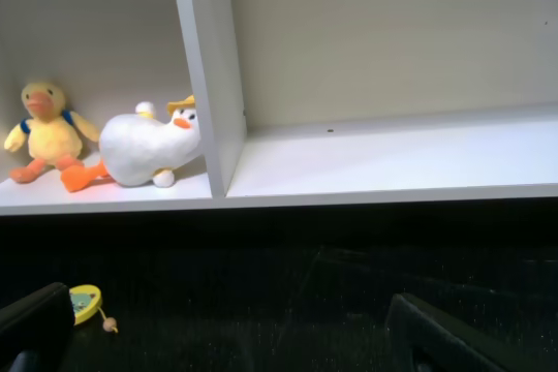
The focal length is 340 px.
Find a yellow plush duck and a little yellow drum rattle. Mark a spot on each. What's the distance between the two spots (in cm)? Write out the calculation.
Yellow plush duck: at (55, 143), depth ~ 43.4 cm
Little yellow drum rattle: at (85, 293), depth ~ 34.4 cm
Gap across the image ~ 18.4 cm
Depth gap = 43.4 - 34.4 = 9.0 cm
Straight-line distance = sqrt(gap across the image**2 + depth gap**2) = sqrt(18.4**2 + 9.0**2) = 20.5 cm
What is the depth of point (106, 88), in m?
0.455
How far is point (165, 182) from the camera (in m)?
0.350
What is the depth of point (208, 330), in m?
0.295
